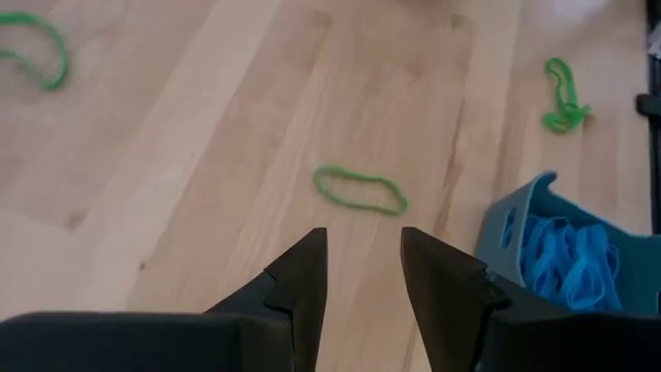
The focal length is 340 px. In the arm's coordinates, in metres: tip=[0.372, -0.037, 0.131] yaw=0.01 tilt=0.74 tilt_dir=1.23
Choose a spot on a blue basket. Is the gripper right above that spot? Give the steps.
Blue basket: at (559, 248)
Going straight down, the gripper lands at: (291, 279)
Offset right in the picture ≈ 0.200 m
Offset up in the picture ≈ 0.023 m
Picture right, in the arm's axes = (cos(yaw), sin(yaw)) = (cos(0.01), sin(0.01)) = (1.000, 0.010)
Picture up, in the arm's axes = (-sin(yaw), cos(yaw)) = (-0.010, 1.000)
Move = offset right × picture right + offset up × picture up = 0.200 × (1.000, 0.010) + 0.023 × (-0.010, 1.000) = (0.200, 0.025) m
Goal = tip + move = (0.372, -0.037) + (0.200, 0.025) = (0.572, -0.012) m
Length of the move = √(0.200² + 0.025²) = 0.202 m
Lined up (within 0.02 m)? 0.202 ≥ 0.02, so no
